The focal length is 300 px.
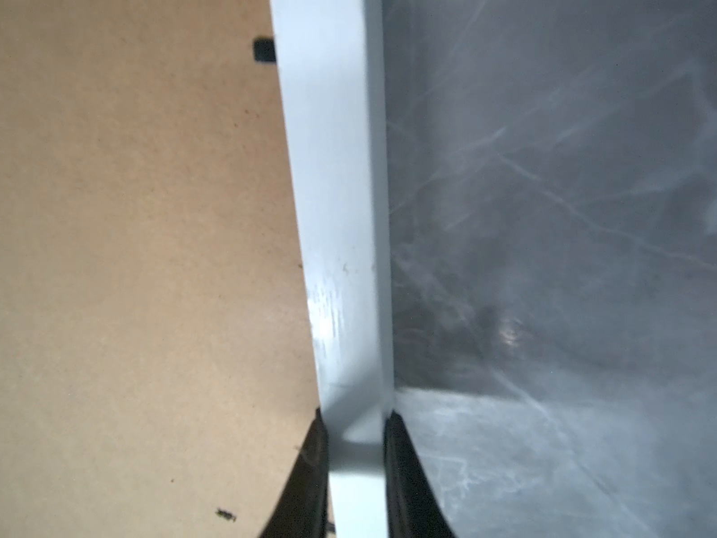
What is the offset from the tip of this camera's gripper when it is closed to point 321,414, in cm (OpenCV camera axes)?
(-0.8, -1.1, -1.3)

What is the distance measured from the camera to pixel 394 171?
3.28 inches

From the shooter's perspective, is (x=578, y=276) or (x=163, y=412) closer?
(x=578, y=276)

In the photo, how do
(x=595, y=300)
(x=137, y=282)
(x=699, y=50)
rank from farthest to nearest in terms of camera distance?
(x=137, y=282) → (x=595, y=300) → (x=699, y=50)

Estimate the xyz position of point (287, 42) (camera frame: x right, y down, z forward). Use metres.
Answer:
(-0.014, -0.041, 0.056)

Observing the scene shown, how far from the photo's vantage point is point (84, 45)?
0.085m

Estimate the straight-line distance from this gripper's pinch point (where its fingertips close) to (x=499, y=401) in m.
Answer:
0.050

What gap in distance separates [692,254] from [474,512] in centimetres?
11.0

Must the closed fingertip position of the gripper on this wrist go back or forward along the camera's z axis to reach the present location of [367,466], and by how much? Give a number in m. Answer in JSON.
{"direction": "back", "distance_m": 0.024}

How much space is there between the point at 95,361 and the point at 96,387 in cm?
1.4

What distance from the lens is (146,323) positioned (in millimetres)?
113

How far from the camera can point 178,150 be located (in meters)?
0.090

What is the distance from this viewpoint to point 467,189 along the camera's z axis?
81 mm

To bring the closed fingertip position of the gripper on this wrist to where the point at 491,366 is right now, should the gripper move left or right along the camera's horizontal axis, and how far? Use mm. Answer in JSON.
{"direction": "right", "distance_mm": 45}

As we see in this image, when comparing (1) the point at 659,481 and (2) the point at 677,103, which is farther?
(1) the point at 659,481

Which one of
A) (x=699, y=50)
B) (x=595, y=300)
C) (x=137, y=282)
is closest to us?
(x=699, y=50)

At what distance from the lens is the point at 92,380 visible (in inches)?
5.01

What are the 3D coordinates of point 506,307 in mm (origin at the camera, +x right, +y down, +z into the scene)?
(44, 11, 91)

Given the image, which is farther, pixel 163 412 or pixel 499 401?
pixel 163 412

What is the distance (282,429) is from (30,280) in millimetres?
114

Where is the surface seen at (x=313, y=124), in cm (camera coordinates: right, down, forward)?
(-0.9, -2.8, 6.1)

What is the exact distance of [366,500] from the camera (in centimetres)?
6.3

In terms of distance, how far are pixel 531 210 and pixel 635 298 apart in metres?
0.037

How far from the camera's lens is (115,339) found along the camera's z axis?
0.118 m

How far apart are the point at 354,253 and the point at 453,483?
0.336 feet

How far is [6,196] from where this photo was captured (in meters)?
0.107

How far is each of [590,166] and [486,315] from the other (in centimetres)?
4.5
